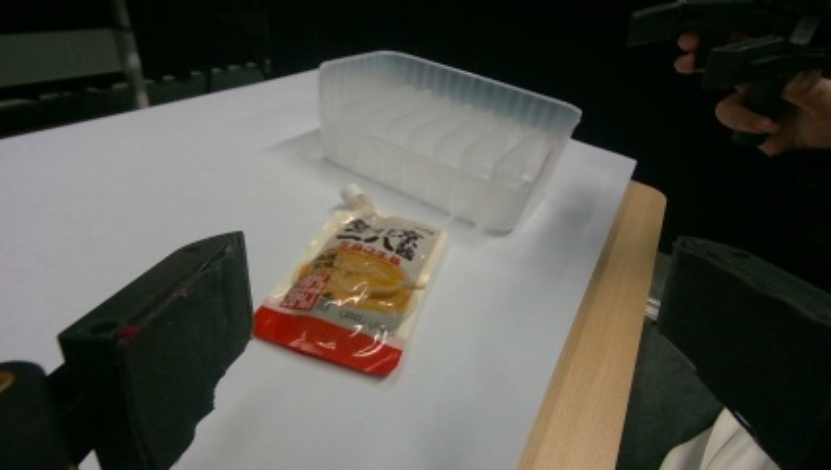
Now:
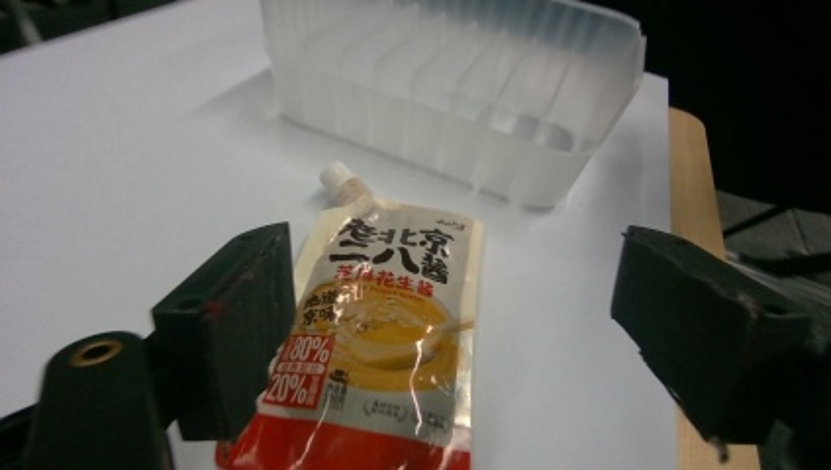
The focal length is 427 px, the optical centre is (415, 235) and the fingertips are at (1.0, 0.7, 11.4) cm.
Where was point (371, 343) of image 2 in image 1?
[352, 282]
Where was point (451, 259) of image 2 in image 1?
[418, 248]
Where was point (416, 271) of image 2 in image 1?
[391, 250]
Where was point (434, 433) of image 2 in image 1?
[380, 334]
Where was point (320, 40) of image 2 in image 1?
[354, 107]
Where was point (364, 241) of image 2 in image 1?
[361, 230]
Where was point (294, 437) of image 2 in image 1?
[296, 324]
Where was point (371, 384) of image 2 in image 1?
[347, 303]
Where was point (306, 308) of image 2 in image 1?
[316, 261]
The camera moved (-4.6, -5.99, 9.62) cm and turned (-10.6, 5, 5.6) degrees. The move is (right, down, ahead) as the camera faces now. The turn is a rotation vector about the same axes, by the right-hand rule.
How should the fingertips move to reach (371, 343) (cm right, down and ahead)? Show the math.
In image 1: (352, 282)
Lens distortion: small
With the camera's turn undone = (352, 282) rotated by (10.6, -5, -5.6) degrees = (315, 211)
Shift in y = 211 − 343 = -132 px
Pixels from centre = 211 − 235 = -24 px
Depth = (focal length × move down − pixels from centre × move ahead) / shift = (427 × (-5.99) − (-24) × 9.62) / (-132) = (-2557.73 − (-230.88)) / (-132) = -2326.85 / (-132) = 17.6 cm
Right of the camera = (x − centre x) × depth / focal length = (371 − 415) × 17.6 / 427 = -1.8 cm
Down from the camera = (y − centre y) × depth / focal length = (343 − 235) × 17.6 / 427 = 4.5 cm
From the fingertips = (right, down, depth) − fingertips = (-1.8, 4.5, 17.6) − (1.0, 0.7, 11.4) = (-2.8, 3.8, 6.2) cm
Is that point where the fingertips would close? no
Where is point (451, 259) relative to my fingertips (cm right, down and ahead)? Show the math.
In image 1: (418, 248)
Lens distortion: small
With the camera's turn undone = (418, 248) rotated by (10.6, -5, -5.6) degrees = (378, 170)
Shift in y = 170 − 259 = -89 px
Pixels from centre = 170 − 235 = -65 px
Depth = (focal length × move down − pixels from centre × move ahead) / shift = (427 × (-5.99) − (-65) × 9.62) / (-89) = (-2557.73 − (-625.3)) / (-89) = -1932.43 / (-89) = 21.7 cm
Right of the camera = (x − centre x) × depth / focal length = (451 − 415) × 21.7 / 427 = 1.8 cm
Down from the camera = (y − centre y) × depth / focal length = (259 − 235) × 21.7 / 427 = 1.2 cm
From the fingertips = (right, down, depth) − fingertips = (1.8, 1.2, 21.7) − (1.0, 0.7, 11.4) = (0.8, 0.5, 10.3) cm
Is that point where the fingertips would close? no
